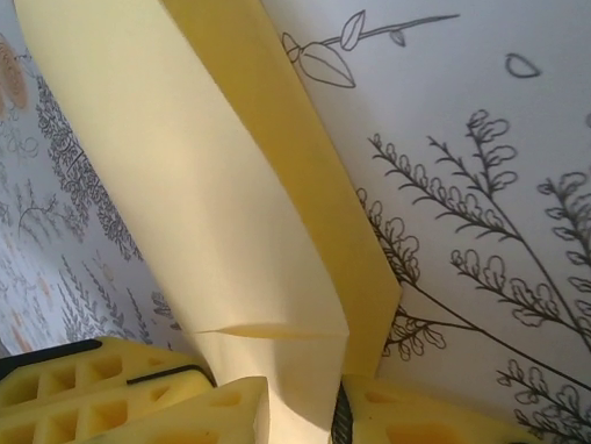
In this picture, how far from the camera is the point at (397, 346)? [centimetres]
8.5 centimetres
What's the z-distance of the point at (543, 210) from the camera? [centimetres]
5.8 centimetres
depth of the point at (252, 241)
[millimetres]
89 millimetres
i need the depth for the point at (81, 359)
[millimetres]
145 millimetres
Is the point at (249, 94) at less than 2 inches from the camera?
No
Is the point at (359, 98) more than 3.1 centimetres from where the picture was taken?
Yes
